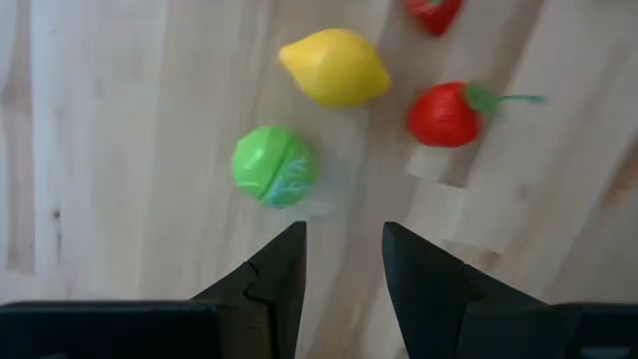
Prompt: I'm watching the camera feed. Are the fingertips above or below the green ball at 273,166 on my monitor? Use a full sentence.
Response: In the 2D image, the fingertips are below the green ball at 273,166.

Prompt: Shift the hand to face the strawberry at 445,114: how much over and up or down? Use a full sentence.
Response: Centering the claw on the strawberry at 445,114 means moving it 2.3 in to the right and 1.2 in up.

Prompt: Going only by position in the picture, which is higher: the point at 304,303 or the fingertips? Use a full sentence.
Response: In the picture, the fingertips appear higher than the point at 304,303.

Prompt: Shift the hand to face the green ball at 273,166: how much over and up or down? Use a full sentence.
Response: Centering the claw on the green ball at 273,166 means moving it 1.5 in to the left and 0.1 in up.

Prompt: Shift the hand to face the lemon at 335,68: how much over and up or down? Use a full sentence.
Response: Centering the claw on the lemon at 335,68 means moving it 0.1 in to the left and 2.1 in up.

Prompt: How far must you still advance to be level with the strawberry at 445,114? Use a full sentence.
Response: Only counting the approach direction, the strawberry at 445,114 is forward of the fingertip plane by 3.4 in.

